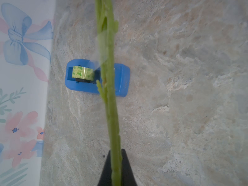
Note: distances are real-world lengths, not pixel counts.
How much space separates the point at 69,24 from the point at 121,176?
340mm

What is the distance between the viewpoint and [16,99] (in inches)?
10.37

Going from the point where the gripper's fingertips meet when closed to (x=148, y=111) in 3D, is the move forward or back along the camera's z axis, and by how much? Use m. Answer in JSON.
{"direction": "forward", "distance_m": 0.073}

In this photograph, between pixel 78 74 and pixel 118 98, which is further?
pixel 118 98

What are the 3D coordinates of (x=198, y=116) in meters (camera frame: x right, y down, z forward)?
(0.095, 0.029, 0.140)

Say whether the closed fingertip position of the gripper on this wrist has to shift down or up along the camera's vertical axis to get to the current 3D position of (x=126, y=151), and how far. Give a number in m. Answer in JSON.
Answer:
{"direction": "down", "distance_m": 0.042}

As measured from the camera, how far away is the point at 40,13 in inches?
12.05

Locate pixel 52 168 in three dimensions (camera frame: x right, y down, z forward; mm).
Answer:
(-194, 192, 267)

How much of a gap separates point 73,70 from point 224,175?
0.773 ft

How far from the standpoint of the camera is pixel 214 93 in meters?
0.14

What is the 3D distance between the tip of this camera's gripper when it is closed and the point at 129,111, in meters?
0.09

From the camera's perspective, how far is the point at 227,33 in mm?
134

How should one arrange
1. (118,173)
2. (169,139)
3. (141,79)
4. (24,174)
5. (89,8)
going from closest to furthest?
(118,173), (169,139), (141,79), (89,8), (24,174)

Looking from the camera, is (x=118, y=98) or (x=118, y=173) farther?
(x=118, y=98)

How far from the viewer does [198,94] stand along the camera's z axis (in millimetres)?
142

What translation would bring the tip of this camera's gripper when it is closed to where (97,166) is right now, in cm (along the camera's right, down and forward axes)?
(-4.6, 8.6, 10.9)

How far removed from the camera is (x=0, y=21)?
23.5cm

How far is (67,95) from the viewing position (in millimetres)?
258

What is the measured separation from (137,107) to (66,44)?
0.824 ft

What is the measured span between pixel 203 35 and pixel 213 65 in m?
0.04

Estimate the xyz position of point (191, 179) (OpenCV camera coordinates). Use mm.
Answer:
(86, 104, 138)

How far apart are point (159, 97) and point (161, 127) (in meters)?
0.04

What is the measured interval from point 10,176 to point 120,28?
446 mm

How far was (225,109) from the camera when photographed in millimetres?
130

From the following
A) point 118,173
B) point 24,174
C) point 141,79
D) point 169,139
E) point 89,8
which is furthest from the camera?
point 24,174

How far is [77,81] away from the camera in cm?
17.7

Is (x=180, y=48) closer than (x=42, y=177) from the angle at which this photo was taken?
Yes
